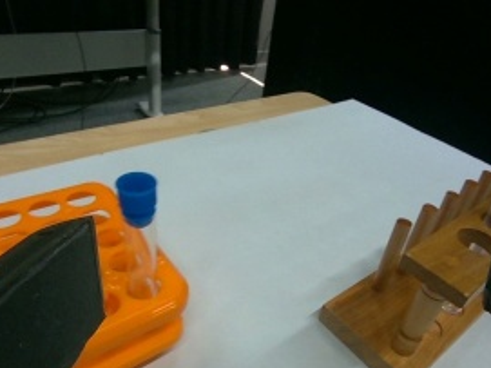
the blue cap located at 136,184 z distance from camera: 16cm
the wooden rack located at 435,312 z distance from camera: 21cm
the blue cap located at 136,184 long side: 2cm
